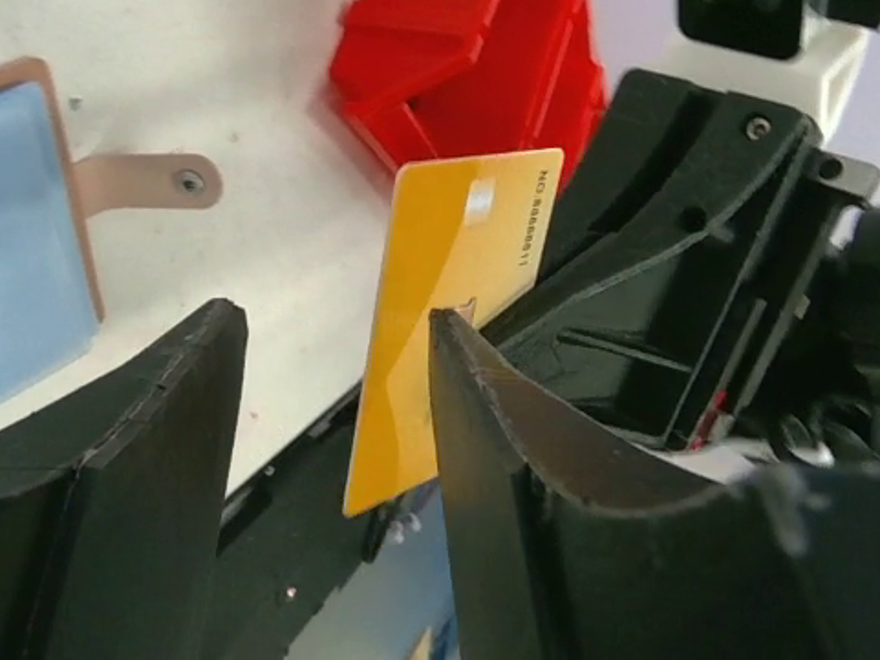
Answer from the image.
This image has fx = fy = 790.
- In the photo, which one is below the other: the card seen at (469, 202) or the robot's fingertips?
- The robot's fingertips
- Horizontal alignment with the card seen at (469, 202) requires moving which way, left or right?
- Right
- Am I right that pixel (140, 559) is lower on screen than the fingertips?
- Yes
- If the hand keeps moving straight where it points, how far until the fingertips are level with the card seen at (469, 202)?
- 0.029 meters
